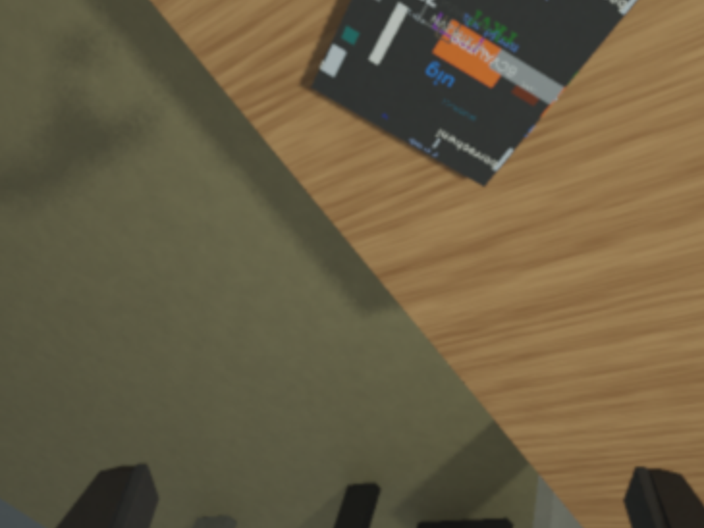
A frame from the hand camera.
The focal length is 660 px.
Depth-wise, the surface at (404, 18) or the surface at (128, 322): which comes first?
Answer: The surface at (404, 18).
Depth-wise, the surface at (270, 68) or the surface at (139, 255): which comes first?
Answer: The surface at (270, 68).
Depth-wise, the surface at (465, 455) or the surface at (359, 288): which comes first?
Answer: The surface at (359, 288).
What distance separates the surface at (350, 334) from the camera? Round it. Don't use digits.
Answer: Two hundred nine centimetres.
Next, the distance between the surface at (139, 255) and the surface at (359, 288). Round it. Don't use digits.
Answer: Seventy-three centimetres.
